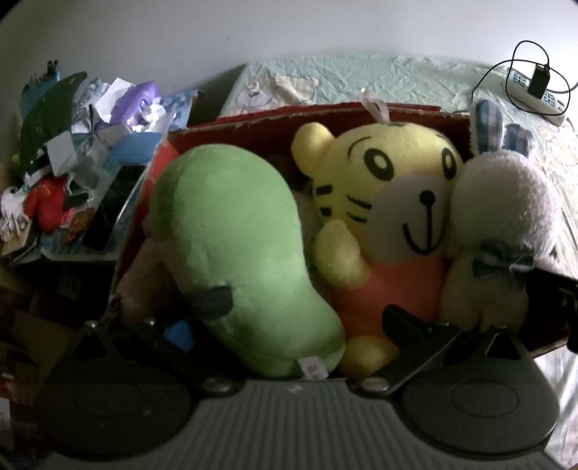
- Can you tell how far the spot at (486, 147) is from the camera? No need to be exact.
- roughly 14 centimeters
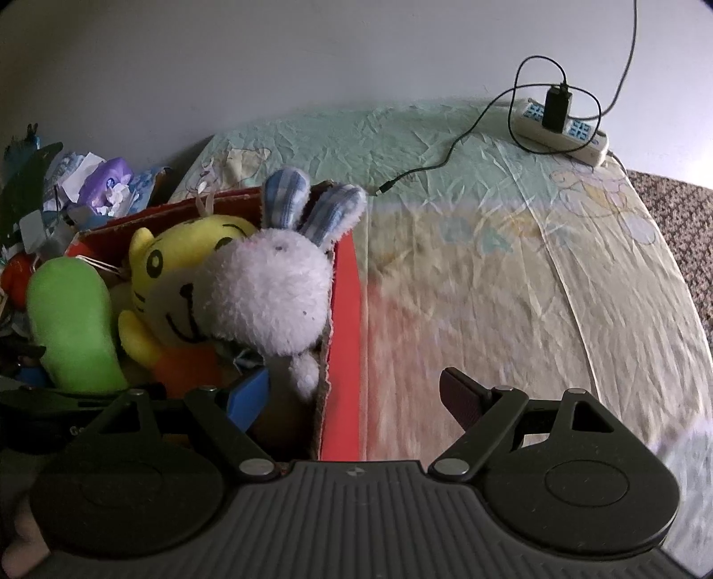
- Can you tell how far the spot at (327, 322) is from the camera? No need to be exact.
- roughly 16 centimeters
